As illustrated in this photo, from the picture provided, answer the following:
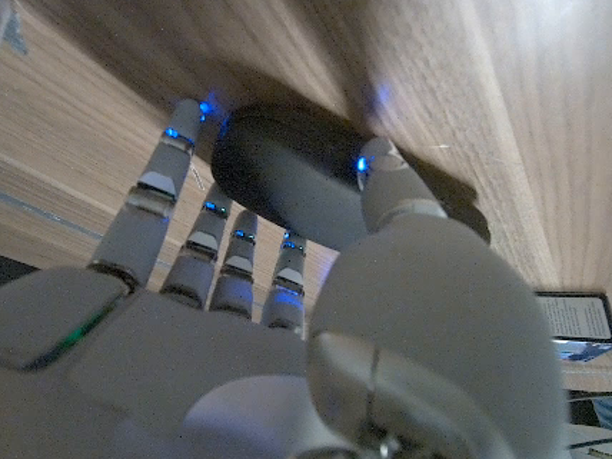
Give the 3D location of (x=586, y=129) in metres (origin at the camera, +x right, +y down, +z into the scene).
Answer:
(0.098, -0.032, 0.117)

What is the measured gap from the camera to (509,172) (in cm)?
13.7

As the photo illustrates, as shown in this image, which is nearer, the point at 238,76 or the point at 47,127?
the point at 238,76

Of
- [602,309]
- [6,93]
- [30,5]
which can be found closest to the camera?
[30,5]

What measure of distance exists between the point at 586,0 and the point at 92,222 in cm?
25.5

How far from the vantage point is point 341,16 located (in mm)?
92

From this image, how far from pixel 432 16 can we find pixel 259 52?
0.051 metres

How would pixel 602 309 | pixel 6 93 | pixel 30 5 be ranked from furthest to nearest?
pixel 602 309
pixel 6 93
pixel 30 5

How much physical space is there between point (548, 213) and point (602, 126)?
0.169ft

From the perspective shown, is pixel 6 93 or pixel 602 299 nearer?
pixel 6 93

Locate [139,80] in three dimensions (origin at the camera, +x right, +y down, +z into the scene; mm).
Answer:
(-61, -50, 114)

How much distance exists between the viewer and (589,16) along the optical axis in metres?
0.088

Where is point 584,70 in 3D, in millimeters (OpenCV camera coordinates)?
(83, -44, 100)

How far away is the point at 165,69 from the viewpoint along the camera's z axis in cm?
10.9

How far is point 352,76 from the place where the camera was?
4.20 inches

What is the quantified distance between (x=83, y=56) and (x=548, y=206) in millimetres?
201

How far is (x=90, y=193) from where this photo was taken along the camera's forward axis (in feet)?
0.588

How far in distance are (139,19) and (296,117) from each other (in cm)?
5.6

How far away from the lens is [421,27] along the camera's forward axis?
93 millimetres

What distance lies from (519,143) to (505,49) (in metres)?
0.041

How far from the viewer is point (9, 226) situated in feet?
0.744

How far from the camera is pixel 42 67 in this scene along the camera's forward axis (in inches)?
4.44
